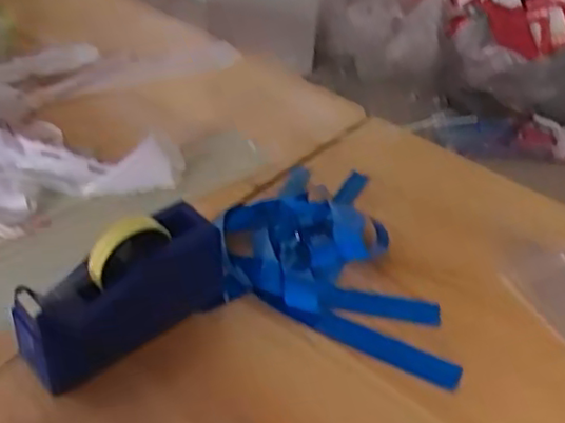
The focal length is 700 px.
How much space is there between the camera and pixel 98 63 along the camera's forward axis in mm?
1018

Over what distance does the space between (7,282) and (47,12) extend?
2.291 feet

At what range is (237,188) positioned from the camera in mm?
865

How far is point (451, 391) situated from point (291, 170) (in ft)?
1.19

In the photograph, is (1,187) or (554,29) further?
(554,29)

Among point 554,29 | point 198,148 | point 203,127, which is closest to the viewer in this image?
point 198,148

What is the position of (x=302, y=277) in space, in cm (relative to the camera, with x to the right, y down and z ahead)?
(2.1, 7.2, 77.3)

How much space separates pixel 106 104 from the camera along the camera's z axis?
0.96m

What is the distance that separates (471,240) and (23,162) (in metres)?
0.53

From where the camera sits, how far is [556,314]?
774 millimetres

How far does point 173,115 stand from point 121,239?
0.38 meters

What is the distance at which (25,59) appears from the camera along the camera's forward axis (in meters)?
1.02

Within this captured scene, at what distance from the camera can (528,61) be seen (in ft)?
5.72

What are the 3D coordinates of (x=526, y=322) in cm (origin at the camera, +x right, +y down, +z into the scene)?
(24.8, 11.3, 71.7)

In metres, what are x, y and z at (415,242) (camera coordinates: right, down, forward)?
(0.153, 0.036, 0.808)

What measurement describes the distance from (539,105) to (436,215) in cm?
123.5

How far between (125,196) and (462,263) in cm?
39.7

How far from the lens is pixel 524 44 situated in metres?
1.83

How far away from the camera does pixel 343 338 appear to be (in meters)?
0.72

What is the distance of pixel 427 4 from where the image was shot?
195.6 cm

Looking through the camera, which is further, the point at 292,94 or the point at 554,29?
the point at 554,29

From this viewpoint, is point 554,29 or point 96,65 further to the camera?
point 554,29

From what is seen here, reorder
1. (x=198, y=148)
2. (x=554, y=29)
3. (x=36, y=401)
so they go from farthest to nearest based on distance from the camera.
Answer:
(x=554, y=29) > (x=198, y=148) > (x=36, y=401)
